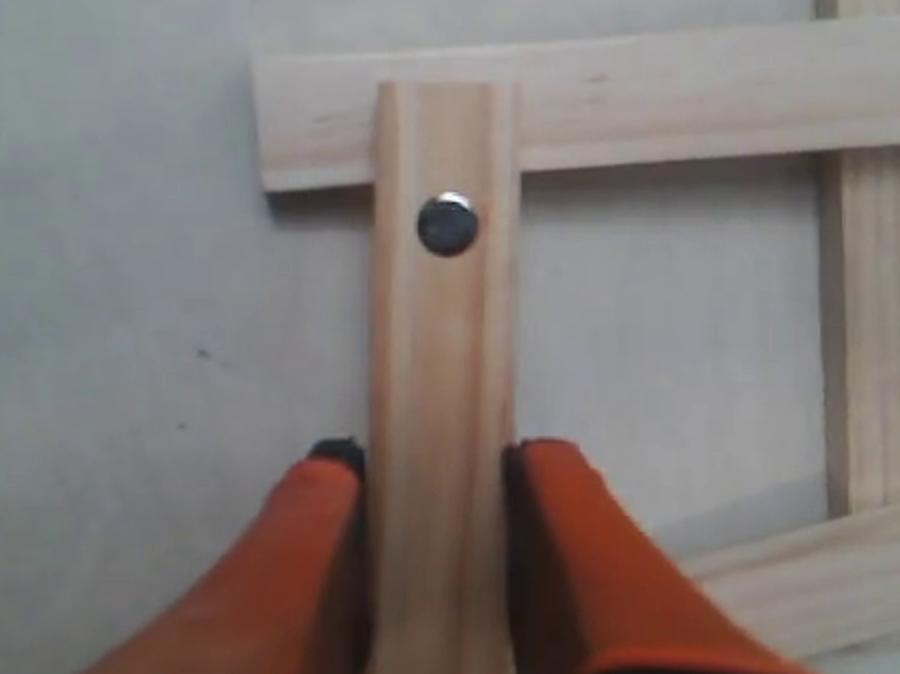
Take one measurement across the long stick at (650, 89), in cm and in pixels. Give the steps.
Real span ≈ 1.6 cm
Edges: (647, 37), (656, 161)
Apparent span = √((656 − 647)² + (161 − 37)²) = 124 px
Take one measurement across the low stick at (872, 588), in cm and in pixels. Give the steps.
Real span ≈ 2.0 cm
Edges: (853, 517), (886, 637)
Apparent span = √((886 − 853)² + (637 − 517)²) = 124 px
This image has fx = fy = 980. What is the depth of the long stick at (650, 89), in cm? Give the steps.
Distance = focal length × real span ÷ apparent span = 980 × 1.6 ÷ 124 = 12.6 cm
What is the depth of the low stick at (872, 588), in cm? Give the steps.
Distance = focal length × real span ÷ apparent span = 980 × 2.0 ÷ 124 = 15.8 cm
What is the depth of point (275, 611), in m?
0.078
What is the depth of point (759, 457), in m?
0.157
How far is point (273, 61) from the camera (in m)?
0.124
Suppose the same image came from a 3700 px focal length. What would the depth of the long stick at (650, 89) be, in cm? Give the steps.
Distance = focal length × real span ÷ apparent span = 3700 × 1.6 ÷ 124 = 47.7 cm
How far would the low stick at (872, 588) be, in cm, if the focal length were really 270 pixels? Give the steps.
Distance = focal length × real span ÷ apparent span = 270 × 2.0 ÷ 124 = 4.4 cm
